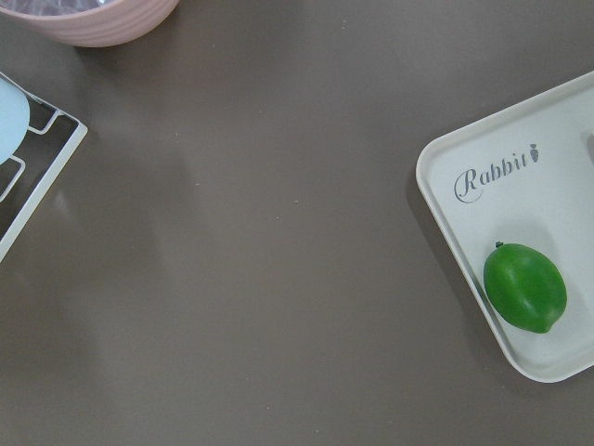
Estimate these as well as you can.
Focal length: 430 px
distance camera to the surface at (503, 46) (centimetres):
40.8
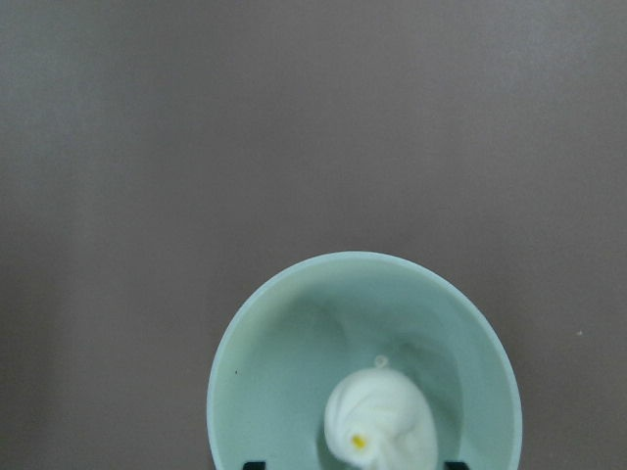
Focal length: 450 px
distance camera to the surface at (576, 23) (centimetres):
25.0
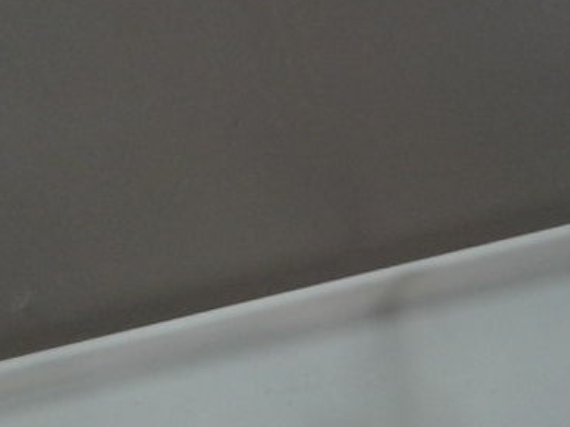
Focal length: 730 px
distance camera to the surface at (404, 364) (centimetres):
17.7
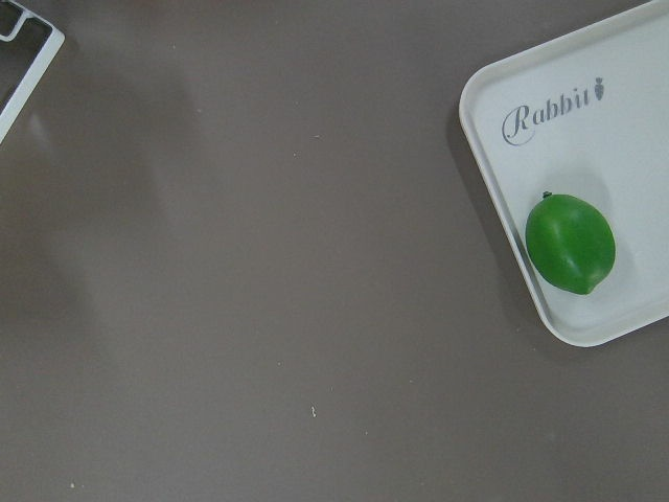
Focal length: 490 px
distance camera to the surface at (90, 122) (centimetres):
36.3
